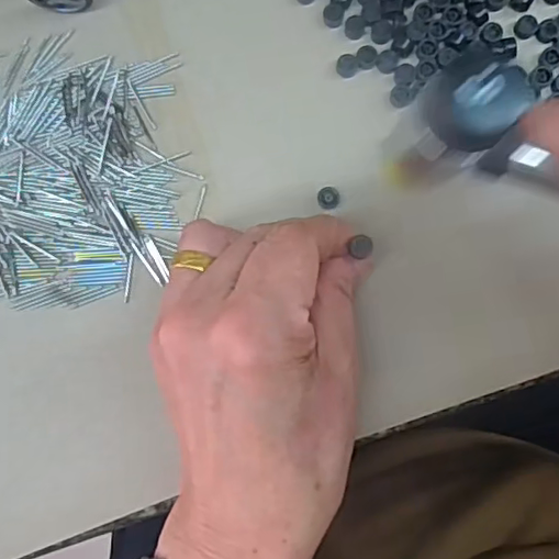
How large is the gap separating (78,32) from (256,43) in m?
0.08

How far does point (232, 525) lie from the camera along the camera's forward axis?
209mm

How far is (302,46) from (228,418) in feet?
0.52

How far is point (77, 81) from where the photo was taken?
10.44 inches

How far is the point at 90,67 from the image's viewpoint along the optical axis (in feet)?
0.87

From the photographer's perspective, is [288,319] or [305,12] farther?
[305,12]

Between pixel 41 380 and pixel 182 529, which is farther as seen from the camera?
pixel 41 380

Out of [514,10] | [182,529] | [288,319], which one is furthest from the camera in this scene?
[514,10]

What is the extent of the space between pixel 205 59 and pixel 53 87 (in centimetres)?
6.7

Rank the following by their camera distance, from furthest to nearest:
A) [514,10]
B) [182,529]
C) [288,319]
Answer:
[514,10]
[182,529]
[288,319]

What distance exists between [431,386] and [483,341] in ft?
0.10

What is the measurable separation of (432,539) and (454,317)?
97 mm

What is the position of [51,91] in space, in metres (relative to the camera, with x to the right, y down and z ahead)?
(-0.098, -0.081, 0.265)

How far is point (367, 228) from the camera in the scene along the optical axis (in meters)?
0.27

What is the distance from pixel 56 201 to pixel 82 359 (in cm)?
6.7

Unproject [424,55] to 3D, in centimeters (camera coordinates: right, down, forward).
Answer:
(6.2, -9.5, 25.8)

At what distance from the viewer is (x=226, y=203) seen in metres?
0.26

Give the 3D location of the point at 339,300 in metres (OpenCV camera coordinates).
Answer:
(0.023, 0.008, 0.233)

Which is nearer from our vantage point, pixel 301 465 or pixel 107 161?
pixel 301 465

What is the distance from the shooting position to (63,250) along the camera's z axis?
0.26m

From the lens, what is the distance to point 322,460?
0.20 metres

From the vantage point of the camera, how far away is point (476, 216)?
263mm

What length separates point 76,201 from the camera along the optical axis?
10.28 inches
